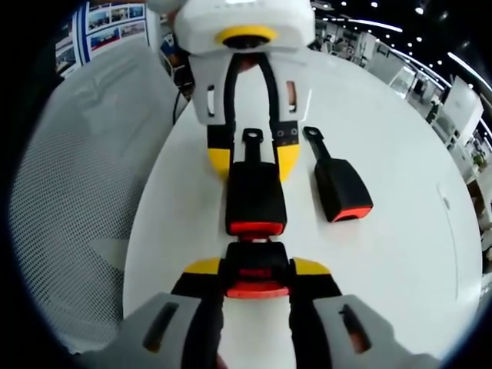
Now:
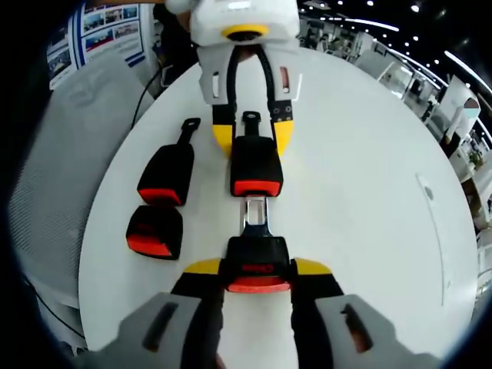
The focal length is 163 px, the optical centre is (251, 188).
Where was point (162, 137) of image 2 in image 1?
hidden
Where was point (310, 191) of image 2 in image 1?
[377, 212]
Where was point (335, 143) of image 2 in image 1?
[383, 163]
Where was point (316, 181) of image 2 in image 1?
[379, 203]
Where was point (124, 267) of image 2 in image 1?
hidden
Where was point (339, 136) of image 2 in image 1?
[384, 155]
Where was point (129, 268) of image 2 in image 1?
hidden
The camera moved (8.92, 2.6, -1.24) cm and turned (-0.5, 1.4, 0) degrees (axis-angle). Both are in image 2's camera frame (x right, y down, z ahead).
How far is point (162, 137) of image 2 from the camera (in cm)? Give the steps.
In image 1: hidden, so can't triangulate
Depth ≈ 21.7 cm
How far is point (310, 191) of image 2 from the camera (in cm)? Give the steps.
In image 1: (377, 212)
Lens distortion: too large to triangulate
Depth ≈ 17.6 cm
